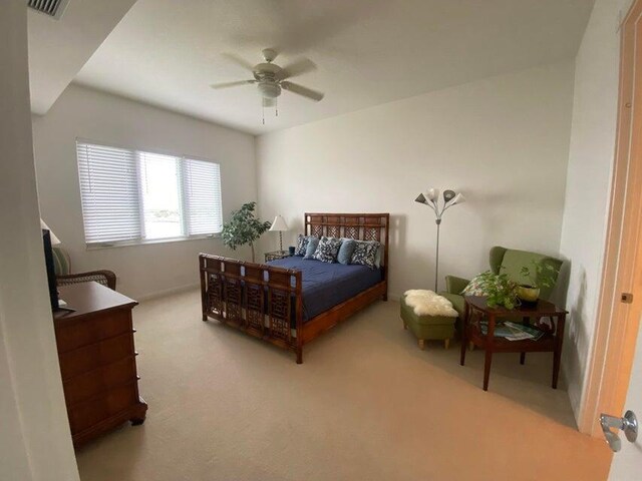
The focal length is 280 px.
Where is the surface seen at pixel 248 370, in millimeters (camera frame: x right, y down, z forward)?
(-643, 1149, 2439)

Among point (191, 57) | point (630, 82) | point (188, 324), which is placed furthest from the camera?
point (188, 324)

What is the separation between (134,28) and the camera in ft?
7.42

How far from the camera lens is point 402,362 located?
2551 mm

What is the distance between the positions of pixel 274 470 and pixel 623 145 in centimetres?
262

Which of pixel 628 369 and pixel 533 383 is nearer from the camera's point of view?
pixel 628 369

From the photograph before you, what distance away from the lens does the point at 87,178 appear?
359cm

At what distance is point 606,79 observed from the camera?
5.79ft

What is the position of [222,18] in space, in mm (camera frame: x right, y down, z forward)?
(-774, -1741, 2160)

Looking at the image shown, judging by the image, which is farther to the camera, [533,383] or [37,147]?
[37,147]

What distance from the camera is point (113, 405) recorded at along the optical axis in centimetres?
173

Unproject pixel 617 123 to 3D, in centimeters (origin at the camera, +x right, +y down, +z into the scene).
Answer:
(164, -65, 152)

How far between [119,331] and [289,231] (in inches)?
149

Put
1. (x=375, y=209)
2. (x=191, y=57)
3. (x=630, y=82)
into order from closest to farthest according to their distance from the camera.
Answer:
(x=630, y=82)
(x=191, y=57)
(x=375, y=209)

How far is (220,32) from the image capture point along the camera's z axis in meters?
2.33

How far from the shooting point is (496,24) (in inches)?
88.8

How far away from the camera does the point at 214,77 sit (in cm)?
313

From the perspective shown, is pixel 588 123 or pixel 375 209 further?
pixel 375 209

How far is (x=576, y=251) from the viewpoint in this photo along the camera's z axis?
7.49 ft

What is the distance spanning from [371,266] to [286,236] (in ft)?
7.15

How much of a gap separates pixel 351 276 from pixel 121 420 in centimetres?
240

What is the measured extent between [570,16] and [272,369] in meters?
3.78

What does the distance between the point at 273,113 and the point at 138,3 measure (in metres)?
2.46
